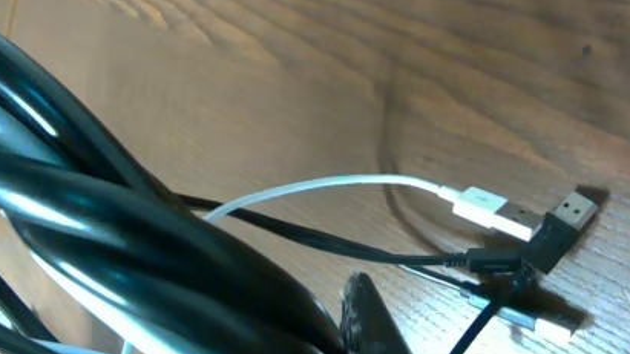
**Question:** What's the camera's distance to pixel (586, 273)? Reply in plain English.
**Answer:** Pixel (586, 273) lies at roughly 19.6 cm from the camera.

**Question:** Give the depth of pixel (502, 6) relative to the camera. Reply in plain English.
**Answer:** The range from the camera to pixel (502, 6) is 22.3 cm.

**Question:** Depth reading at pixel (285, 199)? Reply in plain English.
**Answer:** The range from the camera to pixel (285, 199) is 31.5 cm.

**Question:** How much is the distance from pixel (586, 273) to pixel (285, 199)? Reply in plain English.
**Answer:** The vector from pixel (586, 273) to pixel (285, 199) has a length of 17.4 cm.

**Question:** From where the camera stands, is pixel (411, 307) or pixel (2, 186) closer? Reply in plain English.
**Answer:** Between pixel (411, 307) and pixel (2, 186), the one closer to the camera is pixel (2, 186).

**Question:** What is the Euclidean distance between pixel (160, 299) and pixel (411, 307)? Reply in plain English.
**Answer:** The estimated distance from pixel (411, 307) to pixel (160, 299) is 19.4 cm.

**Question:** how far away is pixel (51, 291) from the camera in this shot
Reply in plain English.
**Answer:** The distance from the camera to pixel (51, 291) is 57.8 cm.

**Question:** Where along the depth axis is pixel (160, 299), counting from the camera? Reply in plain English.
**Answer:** Pixel (160, 299) has a depth from the camera of 7.5 cm.

